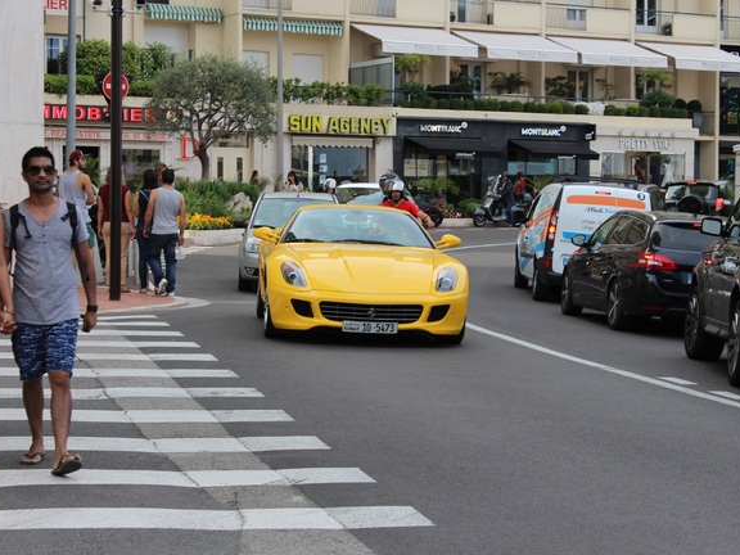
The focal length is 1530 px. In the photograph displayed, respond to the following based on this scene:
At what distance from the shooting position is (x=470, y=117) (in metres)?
61.0

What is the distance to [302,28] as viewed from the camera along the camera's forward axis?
58728mm

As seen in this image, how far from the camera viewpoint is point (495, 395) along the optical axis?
1244 centimetres

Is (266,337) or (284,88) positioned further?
(284,88)

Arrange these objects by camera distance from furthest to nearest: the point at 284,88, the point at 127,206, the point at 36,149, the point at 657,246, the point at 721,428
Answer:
1. the point at 284,88
2. the point at 127,206
3. the point at 657,246
4. the point at 721,428
5. the point at 36,149

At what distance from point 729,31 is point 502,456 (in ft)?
213

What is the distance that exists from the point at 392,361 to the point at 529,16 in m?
51.8

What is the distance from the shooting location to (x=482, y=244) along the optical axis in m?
41.9

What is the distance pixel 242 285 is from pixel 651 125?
4391 cm

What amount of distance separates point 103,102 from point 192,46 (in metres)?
6.95

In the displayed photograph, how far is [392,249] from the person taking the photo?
1651 cm

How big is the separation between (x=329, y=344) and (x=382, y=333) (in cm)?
65

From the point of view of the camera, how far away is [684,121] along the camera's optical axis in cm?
6689

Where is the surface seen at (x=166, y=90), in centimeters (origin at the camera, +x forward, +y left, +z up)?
(5093, 678, 623)

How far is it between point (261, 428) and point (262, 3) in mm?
49724

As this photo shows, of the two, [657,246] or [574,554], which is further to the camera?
[657,246]

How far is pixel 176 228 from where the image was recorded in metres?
21.9

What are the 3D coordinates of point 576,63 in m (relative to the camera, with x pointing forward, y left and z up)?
(65.28, -8.81, 9.14)

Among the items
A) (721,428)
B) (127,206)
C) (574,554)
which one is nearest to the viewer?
(574,554)

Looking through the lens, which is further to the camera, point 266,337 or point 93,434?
point 266,337

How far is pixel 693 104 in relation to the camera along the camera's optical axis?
6883 cm

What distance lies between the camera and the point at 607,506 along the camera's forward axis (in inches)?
313

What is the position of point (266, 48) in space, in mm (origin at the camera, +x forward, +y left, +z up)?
(60077, 4065, 9014)
